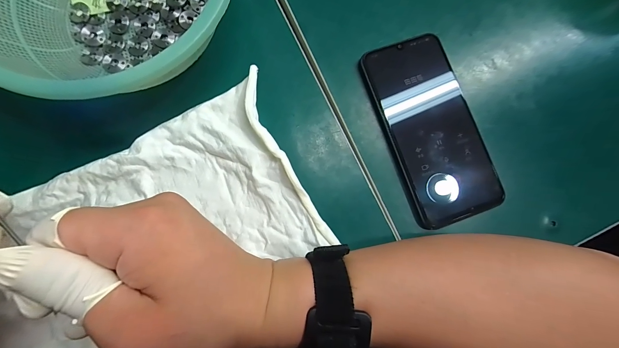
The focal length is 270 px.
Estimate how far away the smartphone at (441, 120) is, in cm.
22.2
